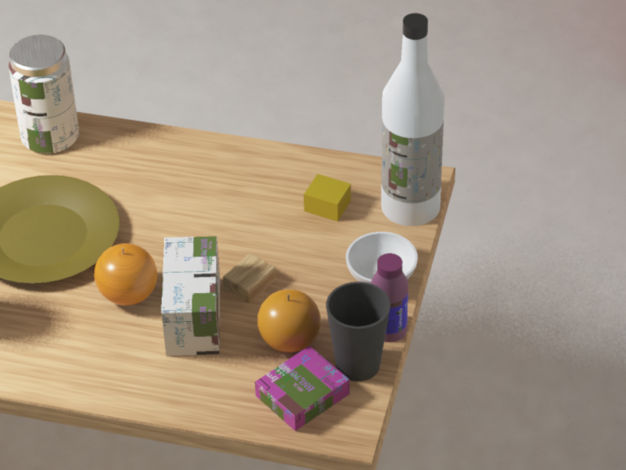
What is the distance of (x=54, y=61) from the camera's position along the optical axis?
2.429 m

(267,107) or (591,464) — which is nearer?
(591,464)

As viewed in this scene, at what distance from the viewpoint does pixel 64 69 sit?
2.447m

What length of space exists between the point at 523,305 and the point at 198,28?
95.1cm

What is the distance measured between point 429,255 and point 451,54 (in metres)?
1.319

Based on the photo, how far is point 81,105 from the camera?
139.68 inches

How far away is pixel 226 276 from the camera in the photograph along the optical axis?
232.2cm

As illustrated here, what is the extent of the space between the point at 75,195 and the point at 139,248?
0.189m

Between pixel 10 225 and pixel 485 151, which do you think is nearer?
pixel 10 225

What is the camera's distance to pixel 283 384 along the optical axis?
2.192m

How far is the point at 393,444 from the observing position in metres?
2.953

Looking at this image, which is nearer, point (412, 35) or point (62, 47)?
point (412, 35)

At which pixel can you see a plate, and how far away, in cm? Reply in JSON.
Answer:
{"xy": [53, 227], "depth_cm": 241.8}

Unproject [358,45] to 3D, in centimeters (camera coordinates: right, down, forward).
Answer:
(8.9, -36.6, 366.0)

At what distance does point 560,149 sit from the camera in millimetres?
3436

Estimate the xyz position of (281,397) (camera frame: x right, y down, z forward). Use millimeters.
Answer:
(-37, 187, 2177)

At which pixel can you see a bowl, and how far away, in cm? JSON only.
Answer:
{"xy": [373, 247], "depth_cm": 236.8}

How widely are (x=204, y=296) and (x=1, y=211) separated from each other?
35.7cm

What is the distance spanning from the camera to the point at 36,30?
12.180 feet
